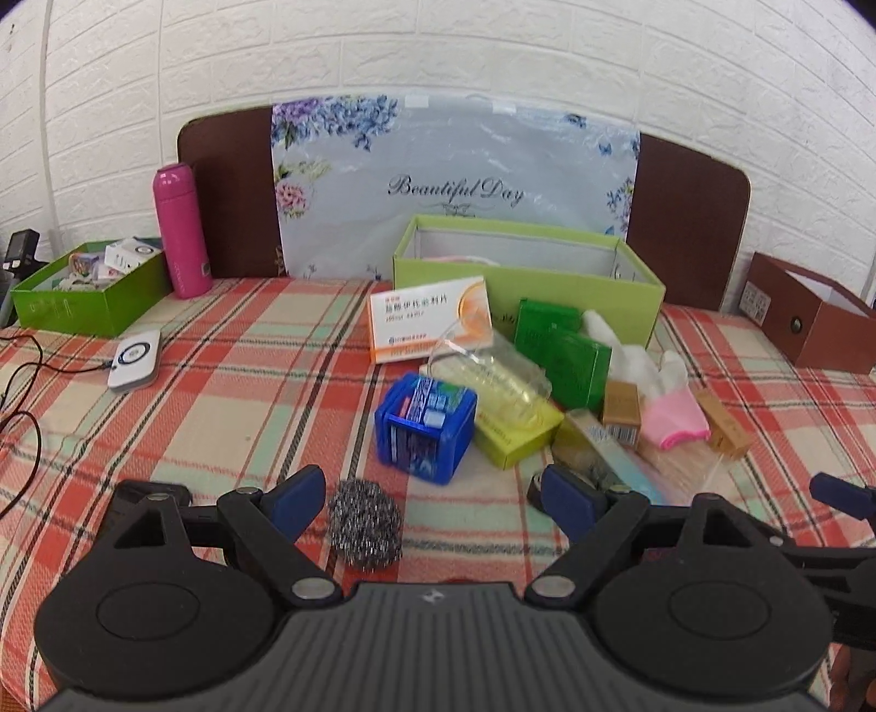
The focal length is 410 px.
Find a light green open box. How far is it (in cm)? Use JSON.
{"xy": [526, 280], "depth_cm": 37.0}
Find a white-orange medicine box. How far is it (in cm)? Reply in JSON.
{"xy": [430, 317], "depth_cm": 36.4}
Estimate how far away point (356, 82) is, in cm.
42.1
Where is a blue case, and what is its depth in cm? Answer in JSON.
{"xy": [425, 427], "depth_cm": 25.3}
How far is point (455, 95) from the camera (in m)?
0.43
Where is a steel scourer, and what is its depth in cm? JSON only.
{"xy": [364, 528], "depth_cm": 20.3}
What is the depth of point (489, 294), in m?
0.39
